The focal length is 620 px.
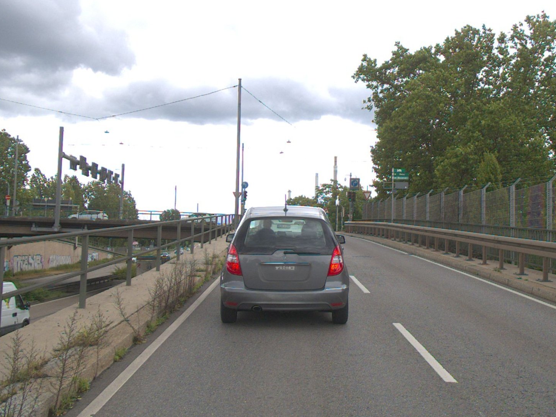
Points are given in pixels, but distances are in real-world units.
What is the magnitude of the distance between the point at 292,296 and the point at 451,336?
207 centimetres

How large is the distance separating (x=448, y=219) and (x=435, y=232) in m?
1.05

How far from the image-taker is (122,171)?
80542 mm

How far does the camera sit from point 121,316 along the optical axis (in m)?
8.02

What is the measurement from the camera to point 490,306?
9.97m

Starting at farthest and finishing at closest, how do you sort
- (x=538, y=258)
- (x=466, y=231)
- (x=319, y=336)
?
(x=466, y=231) > (x=538, y=258) > (x=319, y=336)

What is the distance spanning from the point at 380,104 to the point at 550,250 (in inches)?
1372

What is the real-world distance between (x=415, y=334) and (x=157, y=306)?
328cm

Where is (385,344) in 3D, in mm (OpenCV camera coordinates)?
(1240, 1502, 7129)

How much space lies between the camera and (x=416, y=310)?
969 centimetres

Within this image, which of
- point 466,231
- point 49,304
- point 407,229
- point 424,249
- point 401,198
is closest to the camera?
point 466,231

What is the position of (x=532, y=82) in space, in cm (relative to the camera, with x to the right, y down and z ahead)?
(1682, -793, 4013)

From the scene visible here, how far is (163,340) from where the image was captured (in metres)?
7.25

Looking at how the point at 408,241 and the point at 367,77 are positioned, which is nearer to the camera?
the point at 408,241

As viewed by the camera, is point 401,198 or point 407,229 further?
point 401,198

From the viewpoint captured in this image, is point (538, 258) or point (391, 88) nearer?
point (538, 258)

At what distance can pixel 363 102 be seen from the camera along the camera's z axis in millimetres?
43579

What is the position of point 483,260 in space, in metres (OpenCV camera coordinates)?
(5.95, 1.44, 17.69)

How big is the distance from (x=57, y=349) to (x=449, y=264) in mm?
13921

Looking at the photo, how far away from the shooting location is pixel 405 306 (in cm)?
994

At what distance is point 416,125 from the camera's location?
35294mm

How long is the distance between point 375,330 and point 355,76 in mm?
37972

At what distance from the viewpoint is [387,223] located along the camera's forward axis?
103ft
